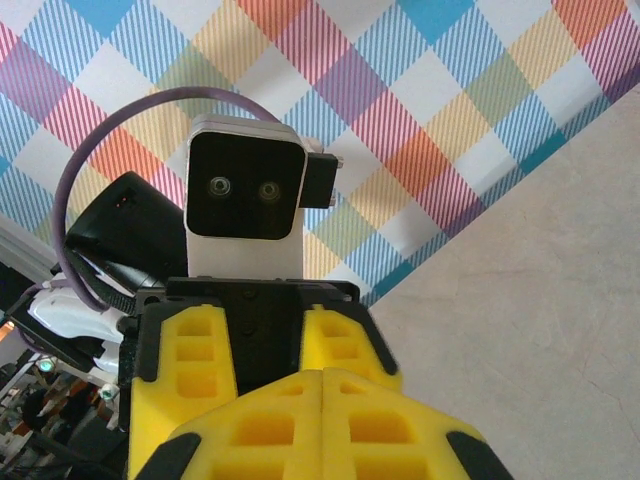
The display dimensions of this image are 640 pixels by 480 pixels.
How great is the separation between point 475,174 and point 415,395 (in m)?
0.409

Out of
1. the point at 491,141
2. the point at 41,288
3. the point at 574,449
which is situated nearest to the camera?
the point at 574,449

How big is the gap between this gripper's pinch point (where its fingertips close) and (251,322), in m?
0.070

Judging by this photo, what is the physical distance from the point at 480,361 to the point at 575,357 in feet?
0.336

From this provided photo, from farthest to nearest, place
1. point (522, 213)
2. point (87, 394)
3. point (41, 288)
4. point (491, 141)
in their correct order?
point (87, 394) > point (491, 141) > point (522, 213) > point (41, 288)

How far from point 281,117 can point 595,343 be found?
20.34 inches

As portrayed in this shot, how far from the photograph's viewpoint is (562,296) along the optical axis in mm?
438

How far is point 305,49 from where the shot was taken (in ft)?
1.986

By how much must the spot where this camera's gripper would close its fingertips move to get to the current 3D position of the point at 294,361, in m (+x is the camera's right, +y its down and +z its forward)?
(-0.010, 0.014, 0.068)

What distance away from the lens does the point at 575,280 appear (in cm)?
44.0

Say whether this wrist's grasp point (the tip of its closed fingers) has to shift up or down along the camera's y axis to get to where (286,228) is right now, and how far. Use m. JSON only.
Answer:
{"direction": "up", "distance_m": 0.040}

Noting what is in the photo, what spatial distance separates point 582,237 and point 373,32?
41.6cm

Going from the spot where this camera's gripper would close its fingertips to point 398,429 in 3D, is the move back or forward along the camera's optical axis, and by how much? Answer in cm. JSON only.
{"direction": "back", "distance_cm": 2.2}

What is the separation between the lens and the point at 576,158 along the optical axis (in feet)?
1.892

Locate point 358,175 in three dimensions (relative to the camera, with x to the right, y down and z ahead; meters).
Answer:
(0.075, -0.115, 0.686)

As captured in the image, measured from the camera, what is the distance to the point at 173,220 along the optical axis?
23.0cm

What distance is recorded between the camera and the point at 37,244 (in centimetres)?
69.8

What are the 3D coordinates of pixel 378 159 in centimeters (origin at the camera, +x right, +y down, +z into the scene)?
(10.9, -14.1, 67.8)

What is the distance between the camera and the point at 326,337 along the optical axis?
0.134 metres

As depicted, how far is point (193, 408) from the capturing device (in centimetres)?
9.5

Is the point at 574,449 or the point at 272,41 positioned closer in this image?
the point at 574,449

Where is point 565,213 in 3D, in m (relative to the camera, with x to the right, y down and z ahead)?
(0.334, -0.037, 0.520)

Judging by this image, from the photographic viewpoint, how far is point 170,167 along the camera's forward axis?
0.658 m

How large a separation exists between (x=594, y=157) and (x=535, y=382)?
34.9 cm

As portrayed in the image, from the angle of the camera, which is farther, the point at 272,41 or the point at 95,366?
the point at 272,41

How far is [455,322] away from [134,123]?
57.5 centimetres

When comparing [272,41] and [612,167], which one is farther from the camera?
[272,41]
